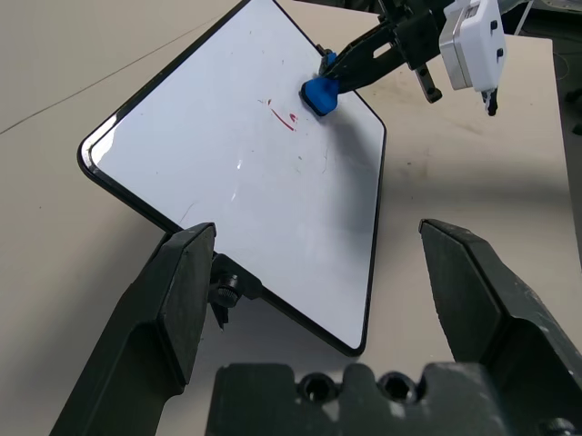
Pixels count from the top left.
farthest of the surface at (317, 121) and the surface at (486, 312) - the surface at (317, 121)
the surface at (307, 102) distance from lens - 20.2 centimetres
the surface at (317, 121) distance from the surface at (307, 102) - 1.2 centimetres
